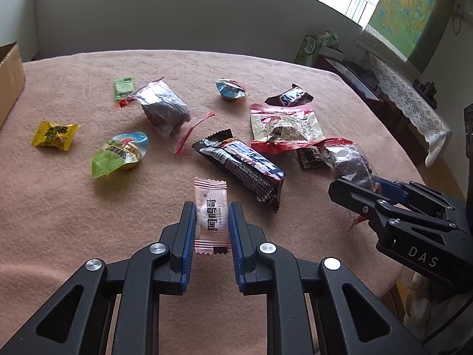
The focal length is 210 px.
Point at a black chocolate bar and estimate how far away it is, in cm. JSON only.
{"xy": [240, 165], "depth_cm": 15.9}
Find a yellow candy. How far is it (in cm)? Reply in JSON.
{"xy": [56, 134], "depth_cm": 15.0}
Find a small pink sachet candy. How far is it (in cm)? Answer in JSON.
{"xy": [211, 216], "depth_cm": 11.0}
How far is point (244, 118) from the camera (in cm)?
23.3
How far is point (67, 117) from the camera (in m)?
0.177
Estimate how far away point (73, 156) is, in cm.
15.1
